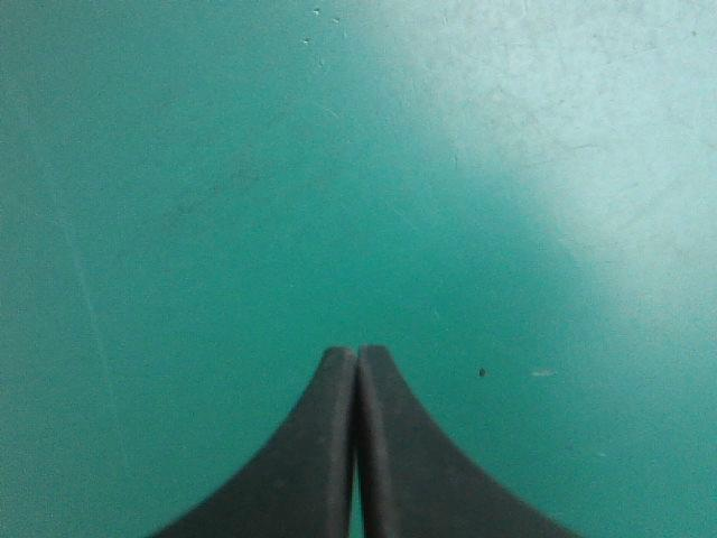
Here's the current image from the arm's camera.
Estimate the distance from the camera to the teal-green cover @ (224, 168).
roughly 26.7 centimetres
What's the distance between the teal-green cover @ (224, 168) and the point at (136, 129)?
roughly 5.2 centimetres
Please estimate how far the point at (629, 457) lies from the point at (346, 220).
roughly 15.3 centimetres
